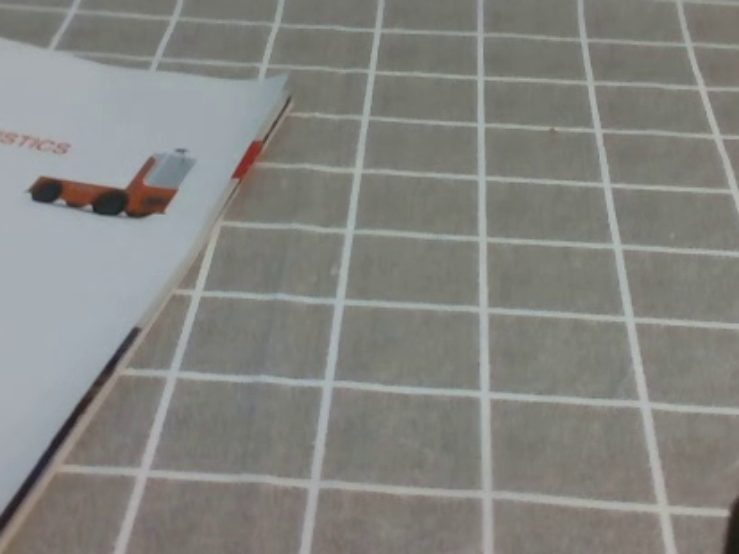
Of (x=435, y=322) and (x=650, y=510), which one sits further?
(x=435, y=322)

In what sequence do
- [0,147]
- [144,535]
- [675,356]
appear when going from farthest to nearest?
[0,147], [675,356], [144,535]

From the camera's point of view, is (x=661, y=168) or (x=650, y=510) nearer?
(x=650, y=510)

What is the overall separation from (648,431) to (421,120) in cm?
18.4

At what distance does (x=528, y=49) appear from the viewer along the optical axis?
0.510m

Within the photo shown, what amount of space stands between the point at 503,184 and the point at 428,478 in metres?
0.152

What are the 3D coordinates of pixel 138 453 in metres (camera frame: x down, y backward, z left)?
(0.052, -0.318, 0.068)

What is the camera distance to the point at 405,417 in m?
0.332

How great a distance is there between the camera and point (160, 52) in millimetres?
496

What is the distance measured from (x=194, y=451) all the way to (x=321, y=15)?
0.906 feet

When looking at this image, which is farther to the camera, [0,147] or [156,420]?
[0,147]

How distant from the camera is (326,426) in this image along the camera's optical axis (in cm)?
32.8

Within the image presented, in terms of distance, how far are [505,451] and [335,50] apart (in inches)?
9.66

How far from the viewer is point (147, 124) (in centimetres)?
45.0

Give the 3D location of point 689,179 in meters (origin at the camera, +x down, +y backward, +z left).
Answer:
(-0.039, -0.435, -0.128)

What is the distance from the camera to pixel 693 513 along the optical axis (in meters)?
0.309

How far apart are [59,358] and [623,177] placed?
22.8cm

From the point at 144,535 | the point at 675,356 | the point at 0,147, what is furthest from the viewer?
the point at 0,147

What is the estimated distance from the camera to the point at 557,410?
337 millimetres

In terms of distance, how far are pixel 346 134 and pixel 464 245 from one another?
83mm

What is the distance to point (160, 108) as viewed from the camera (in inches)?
18.05

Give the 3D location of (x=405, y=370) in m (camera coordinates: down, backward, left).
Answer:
(0.030, -0.347, -0.011)

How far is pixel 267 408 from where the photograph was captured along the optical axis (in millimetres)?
333
